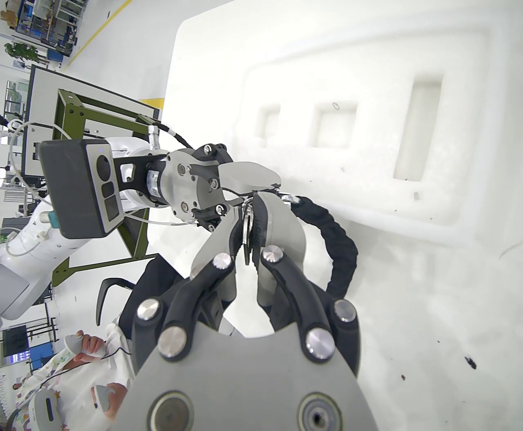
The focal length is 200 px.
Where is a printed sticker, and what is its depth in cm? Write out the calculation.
Location: (152, 178)
Opposite edges: (152, 170), (154, 196)
Size in pixels = √((154 − 152)² + (196 − 170)²) = 26 px
Physical size ≈ 2.9 cm
Depth = focal length × physical size / size in pixels = 200 × 2.9 / 26 = 22.3 cm
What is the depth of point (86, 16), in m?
3.342
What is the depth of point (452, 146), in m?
0.156
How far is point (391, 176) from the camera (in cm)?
18.7
